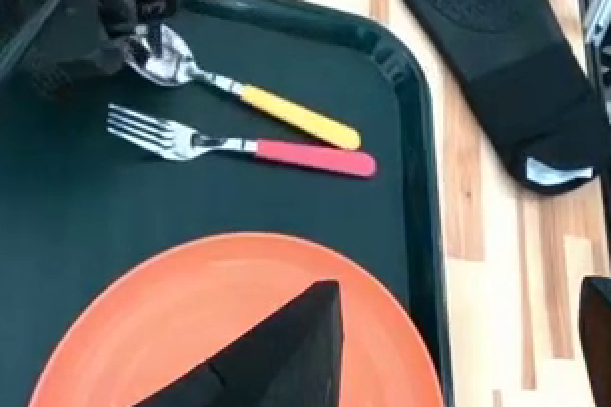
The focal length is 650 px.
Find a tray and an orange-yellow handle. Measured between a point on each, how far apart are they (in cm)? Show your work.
Tray: pixel (2, 222), depth ≈ 38.5 cm
Orange-yellow handle: pixel (286, 110), depth ≈ 49.2 cm
Gap in the image plane ≈ 17.2 cm
Depth gap = 49.2 - 38.5 = 10.7 cm
Distance = √(gap in the image plane² + depth gap²) = √(17.2² + 10.7²) = 20.3 cm
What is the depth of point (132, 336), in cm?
37.6
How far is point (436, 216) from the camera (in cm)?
50.9
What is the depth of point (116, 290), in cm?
36.1
